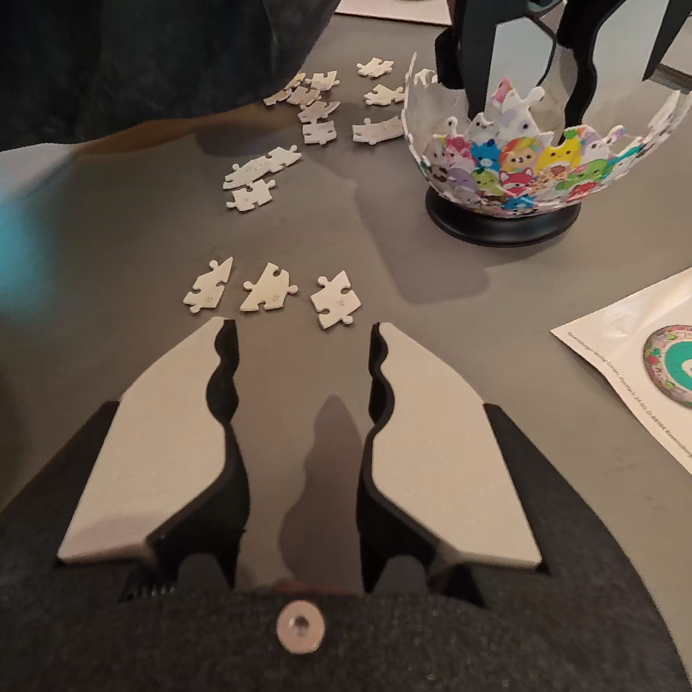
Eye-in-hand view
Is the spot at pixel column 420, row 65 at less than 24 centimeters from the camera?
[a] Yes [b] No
[b] No
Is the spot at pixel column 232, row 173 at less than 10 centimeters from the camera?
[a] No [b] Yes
[a] No
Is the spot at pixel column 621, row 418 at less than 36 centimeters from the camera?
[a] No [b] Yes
[b] Yes
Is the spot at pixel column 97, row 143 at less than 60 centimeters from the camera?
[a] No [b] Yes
[b] Yes
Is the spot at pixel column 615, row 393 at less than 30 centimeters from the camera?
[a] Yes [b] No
[a] Yes
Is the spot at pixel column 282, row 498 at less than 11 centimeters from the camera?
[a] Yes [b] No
[b] No
